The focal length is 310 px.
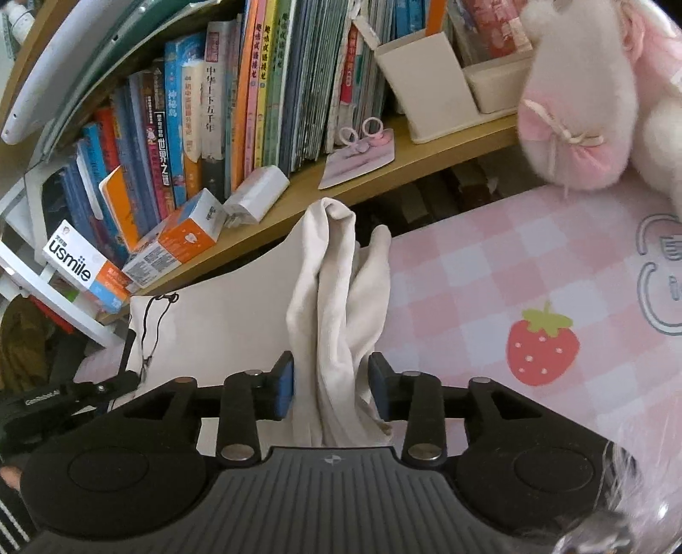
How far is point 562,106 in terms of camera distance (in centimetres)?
12.2

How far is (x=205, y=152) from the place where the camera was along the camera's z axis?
290 millimetres

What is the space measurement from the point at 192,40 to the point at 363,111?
6.79 inches

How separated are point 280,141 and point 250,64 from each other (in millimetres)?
79

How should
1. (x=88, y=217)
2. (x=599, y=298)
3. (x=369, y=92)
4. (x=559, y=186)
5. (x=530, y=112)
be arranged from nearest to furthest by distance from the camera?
1. (x=599, y=298)
2. (x=530, y=112)
3. (x=559, y=186)
4. (x=369, y=92)
5. (x=88, y=217)

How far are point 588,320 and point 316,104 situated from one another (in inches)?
9.85

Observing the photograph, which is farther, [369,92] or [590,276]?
[369,92]

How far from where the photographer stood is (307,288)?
0.14 m

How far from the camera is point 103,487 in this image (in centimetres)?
3.7

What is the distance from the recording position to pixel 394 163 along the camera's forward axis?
21.7 centimetres

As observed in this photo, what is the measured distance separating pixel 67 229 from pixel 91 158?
0.356ft

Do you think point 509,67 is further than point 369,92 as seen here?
No

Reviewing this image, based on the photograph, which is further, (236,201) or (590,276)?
(236,201)

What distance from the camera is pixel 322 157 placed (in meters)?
0.28

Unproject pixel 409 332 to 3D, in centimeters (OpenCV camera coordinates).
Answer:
(4.5, 2.8, 17.5)

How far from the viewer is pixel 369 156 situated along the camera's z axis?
9.35 inches

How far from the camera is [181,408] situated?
6.9 centimetres

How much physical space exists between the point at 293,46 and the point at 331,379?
24.5 cm

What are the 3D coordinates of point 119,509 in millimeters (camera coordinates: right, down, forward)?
(-35, 37, 34)

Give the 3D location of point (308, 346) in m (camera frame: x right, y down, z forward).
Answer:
(-0.009, 0.026, 0.132)

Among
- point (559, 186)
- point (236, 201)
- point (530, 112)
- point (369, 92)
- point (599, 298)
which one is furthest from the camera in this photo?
point (236, 201)

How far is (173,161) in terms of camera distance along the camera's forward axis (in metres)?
0.28

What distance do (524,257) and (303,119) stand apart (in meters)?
0.21
